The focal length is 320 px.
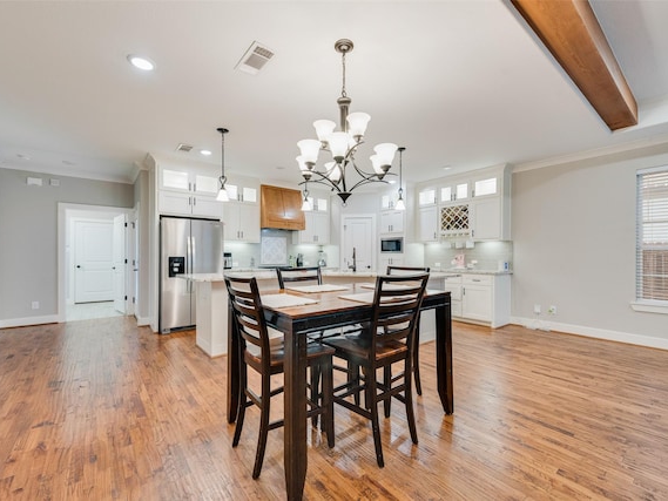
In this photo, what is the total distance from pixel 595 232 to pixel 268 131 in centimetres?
454

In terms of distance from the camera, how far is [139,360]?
350cm

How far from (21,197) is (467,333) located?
7.15 m

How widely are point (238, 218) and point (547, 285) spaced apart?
5.07 metres

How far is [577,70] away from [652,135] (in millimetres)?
2290

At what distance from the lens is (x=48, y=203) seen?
5301 mm

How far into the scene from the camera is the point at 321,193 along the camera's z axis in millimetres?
6973

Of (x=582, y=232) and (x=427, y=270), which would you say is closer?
(x=427, y=270)

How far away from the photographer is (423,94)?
2.84 m

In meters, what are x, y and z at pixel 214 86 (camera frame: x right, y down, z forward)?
(-1.01, -1.38, 2.71)

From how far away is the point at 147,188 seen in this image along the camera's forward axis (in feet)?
16.8

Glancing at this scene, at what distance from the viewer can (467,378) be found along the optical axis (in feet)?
9.84

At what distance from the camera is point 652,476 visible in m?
1.68

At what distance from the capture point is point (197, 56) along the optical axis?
7.59ft

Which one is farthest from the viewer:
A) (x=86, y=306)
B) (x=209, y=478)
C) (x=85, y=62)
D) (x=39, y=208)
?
(x=86, y=306)

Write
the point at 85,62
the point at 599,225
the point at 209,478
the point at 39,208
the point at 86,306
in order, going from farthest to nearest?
1. the point at 86,306
2. the point at 39,208
3. the point at 599,225
4. the point at 85,62
5. the point at 209,478

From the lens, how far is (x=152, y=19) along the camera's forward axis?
1944mm

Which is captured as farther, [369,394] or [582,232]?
[582,232]

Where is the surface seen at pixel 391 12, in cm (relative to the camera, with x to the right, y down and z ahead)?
(34, -139, 188)

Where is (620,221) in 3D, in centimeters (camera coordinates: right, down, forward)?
(374, -38, 421)

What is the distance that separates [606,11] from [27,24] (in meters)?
3.75

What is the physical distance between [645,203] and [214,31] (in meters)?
5.16
